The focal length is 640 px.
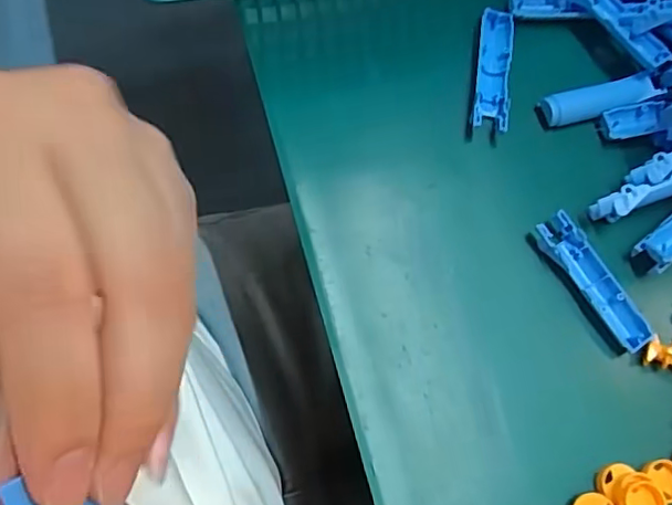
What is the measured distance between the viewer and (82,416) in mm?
124

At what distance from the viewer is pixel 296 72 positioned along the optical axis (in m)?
0.35

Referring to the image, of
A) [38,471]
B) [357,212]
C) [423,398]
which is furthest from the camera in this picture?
[357,212]

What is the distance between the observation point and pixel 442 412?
0.30m

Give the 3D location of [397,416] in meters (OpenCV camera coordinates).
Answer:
(0.029, 0.076, 0.295)

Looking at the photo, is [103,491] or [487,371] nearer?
[103,491]

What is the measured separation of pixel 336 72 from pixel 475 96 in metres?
0.08

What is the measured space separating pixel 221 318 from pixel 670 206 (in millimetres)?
287

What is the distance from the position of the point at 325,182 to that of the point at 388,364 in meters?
0.10

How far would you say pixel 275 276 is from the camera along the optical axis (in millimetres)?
471

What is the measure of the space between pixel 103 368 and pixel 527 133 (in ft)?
0.94

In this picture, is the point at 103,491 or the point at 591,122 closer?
the point at 103,491

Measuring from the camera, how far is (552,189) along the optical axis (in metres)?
0.34

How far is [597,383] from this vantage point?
314 mm

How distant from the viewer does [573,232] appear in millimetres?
327

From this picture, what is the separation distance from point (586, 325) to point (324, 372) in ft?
0.69

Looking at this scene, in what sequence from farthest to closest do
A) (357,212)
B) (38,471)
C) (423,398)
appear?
1. (357,212)
2. (423,398)
3. (38,471)

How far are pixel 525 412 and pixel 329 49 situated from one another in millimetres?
220

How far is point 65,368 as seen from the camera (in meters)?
0.12

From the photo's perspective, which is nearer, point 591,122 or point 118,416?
point 118,416

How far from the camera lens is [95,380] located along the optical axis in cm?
12.5

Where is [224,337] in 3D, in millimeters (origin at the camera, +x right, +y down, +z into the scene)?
(-75, 58, 432)

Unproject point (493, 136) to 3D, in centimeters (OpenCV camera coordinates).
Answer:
(8.6, -6.3, 34.7)
